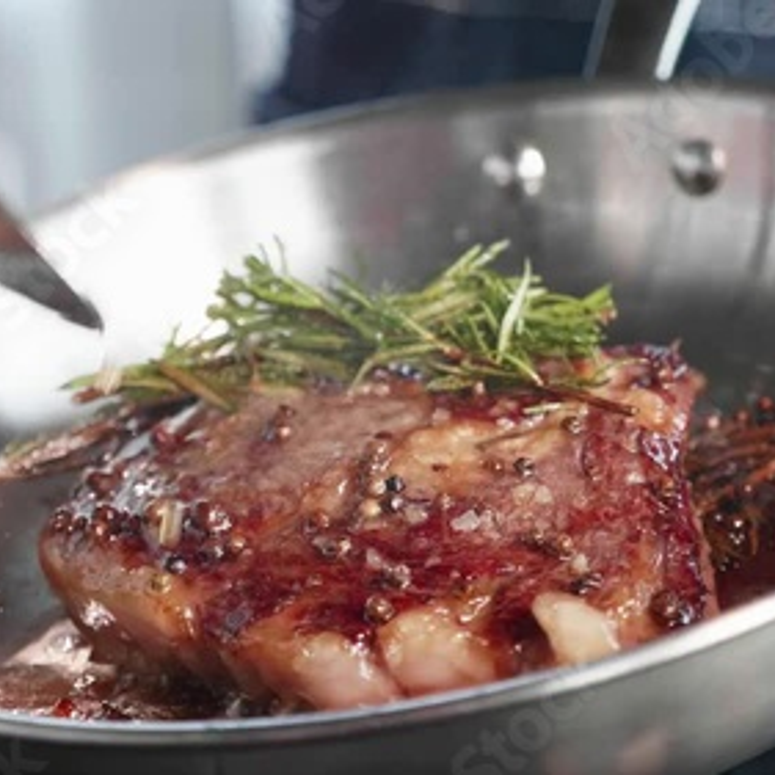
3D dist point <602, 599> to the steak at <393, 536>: 5.0 centimetres
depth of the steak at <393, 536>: 52.1 centimetres
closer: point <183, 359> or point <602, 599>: Point <602, 599>
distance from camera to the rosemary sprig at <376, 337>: 60.0 centimetres
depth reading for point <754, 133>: 67.1 centimetres
